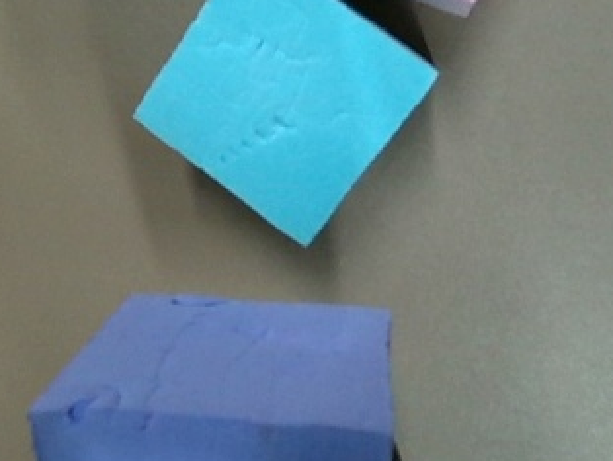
farther one between the light blue block near (282, 92) and the purple block near (213, 440) ... the light blue block
width of the light blue block near (282, 92) ... 59 millimetres
